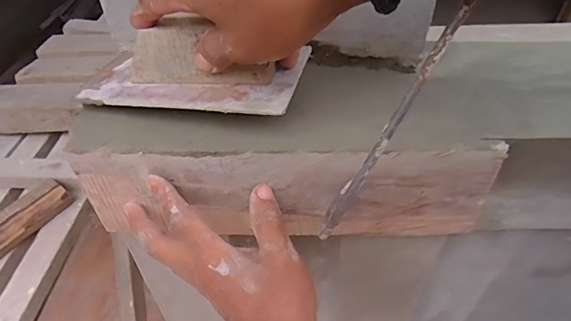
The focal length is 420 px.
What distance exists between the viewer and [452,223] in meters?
0.34

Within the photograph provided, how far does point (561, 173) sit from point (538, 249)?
13.7cm

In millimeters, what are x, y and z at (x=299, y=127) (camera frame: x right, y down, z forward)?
(10, -23, 302)

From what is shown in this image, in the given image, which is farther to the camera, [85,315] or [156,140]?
[85,315]

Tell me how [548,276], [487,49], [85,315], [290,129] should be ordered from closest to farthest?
[290,129] → [487,49] → [548,276] → [85,315]

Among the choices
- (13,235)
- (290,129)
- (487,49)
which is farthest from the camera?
(13,235)

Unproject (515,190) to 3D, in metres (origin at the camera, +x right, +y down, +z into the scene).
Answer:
(0.178, 0.023, 0.326)

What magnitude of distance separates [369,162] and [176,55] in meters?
0.15

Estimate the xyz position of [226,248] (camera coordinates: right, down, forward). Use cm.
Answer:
(-3.9, 5.8, 27.8)

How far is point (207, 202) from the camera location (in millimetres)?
330

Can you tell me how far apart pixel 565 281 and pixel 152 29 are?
48.2cm

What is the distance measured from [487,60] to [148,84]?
11.13 inches

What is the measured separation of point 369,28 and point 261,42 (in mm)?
139

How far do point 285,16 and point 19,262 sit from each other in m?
0.76

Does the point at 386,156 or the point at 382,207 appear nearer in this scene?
the point at 386,156

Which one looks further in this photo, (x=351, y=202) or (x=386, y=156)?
(x=351, y=202)

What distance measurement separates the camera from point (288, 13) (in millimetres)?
200

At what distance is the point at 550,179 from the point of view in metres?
0.32

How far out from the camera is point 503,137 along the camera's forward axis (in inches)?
11.42

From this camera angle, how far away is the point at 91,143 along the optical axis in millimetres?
299

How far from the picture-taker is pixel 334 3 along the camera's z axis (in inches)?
7.58

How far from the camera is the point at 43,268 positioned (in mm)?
740

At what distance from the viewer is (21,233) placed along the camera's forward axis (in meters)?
0.76
